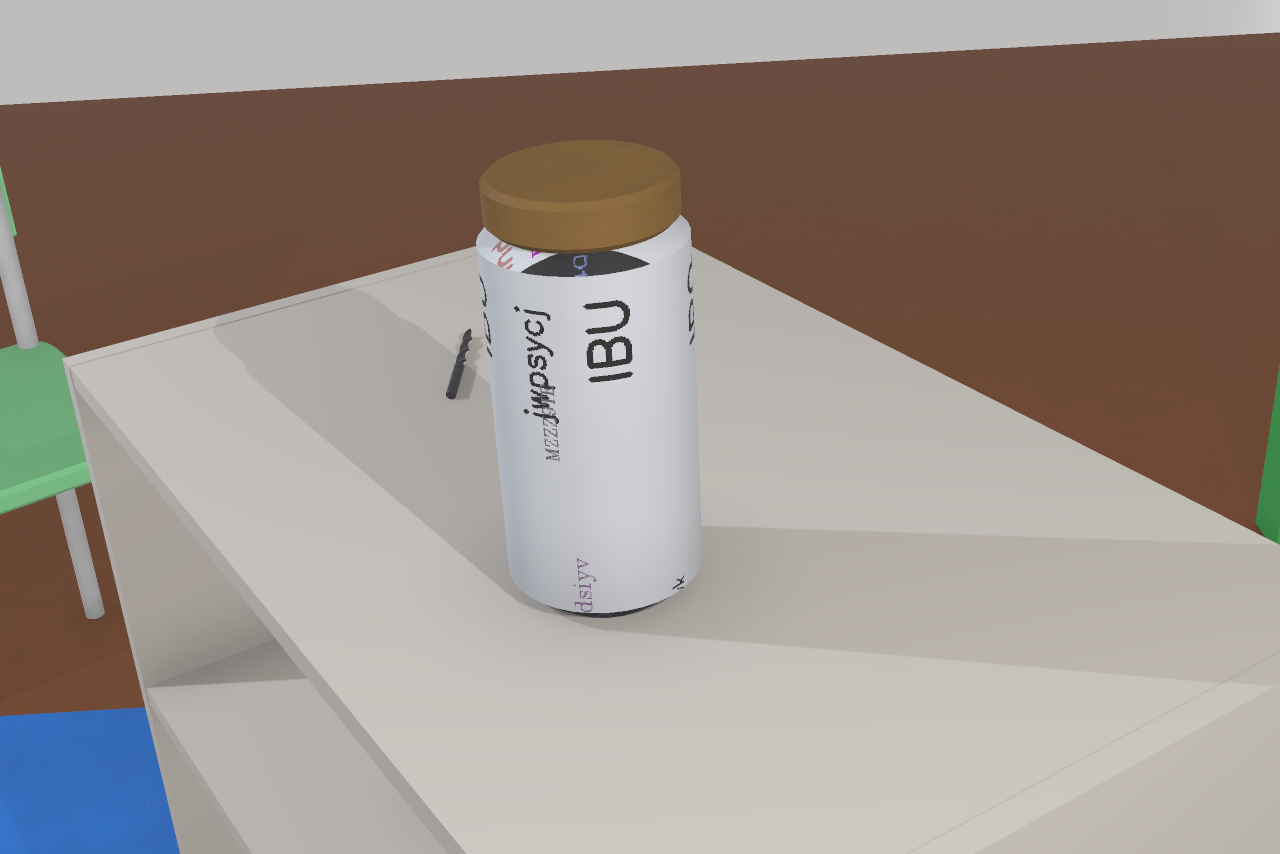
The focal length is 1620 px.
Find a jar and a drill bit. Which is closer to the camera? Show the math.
Jar: at (592, 373), depth ≈ 46.1 cm
Drill bit: at (458, 367), depth ≈ 66.3 cm
Comparison: 46.1 < 66.3
Closer: jar
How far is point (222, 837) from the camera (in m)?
0.829
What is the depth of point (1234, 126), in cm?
430.2
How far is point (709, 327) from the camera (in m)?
0.695
